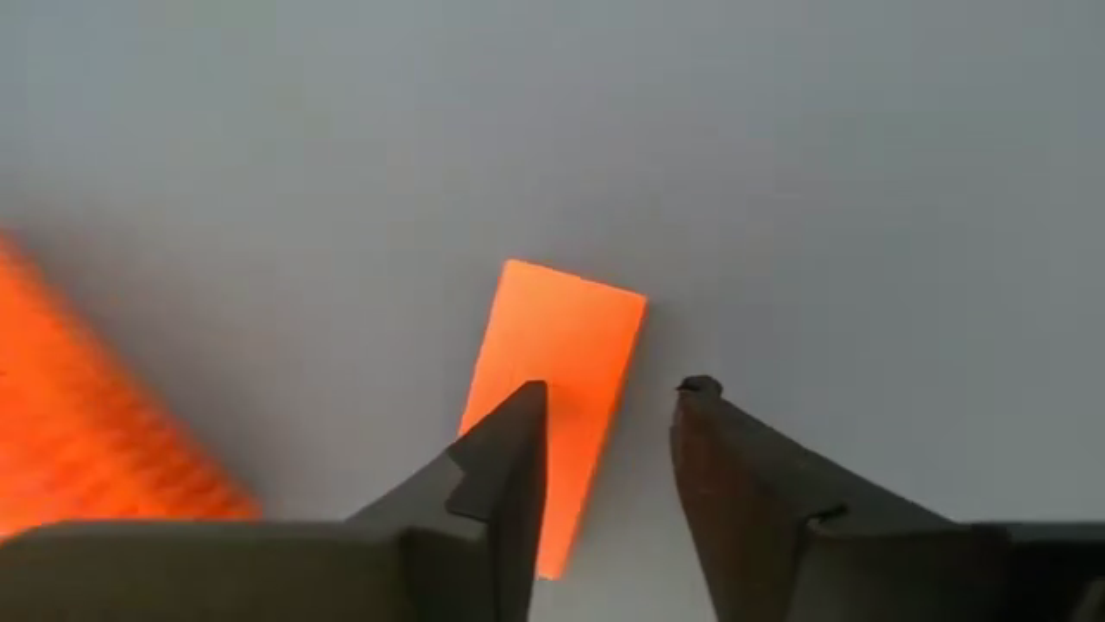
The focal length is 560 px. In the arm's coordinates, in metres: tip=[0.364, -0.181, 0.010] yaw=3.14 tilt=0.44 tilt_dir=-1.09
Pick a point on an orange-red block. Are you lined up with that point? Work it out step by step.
Orange-red block: at (565, 318)
Where the gripper would land: (608, 413)
Error right in the picture ≈ -0.008 m
Error up in the picture ≈ 0.019 m
Picture right, in the arm's axes = (cos(yaw), sin(yaw)) = (cos(3.14), sin(3.14)) = (-1.000, 0.002)
Picture up, in the arm's axes = (-sin(yaw), cos(yaw)) = (-0.002, -1.000)
Move = error right * picture right + error up * picture up = -0.008 * (-1.000, 0.002) + 0.019 * (-0.002, -1.000) = (0.008, -0.019) m
Target = tip + move = (0.364, -0.181) + (0.008, -0.019) = (0.372, -0.200) m
Distance to move = sqrt(0.008^2 + (-0.019)^2) = 0.021 m
Lined up (within 0.02 m)? 0.021 >= 0.02, so no
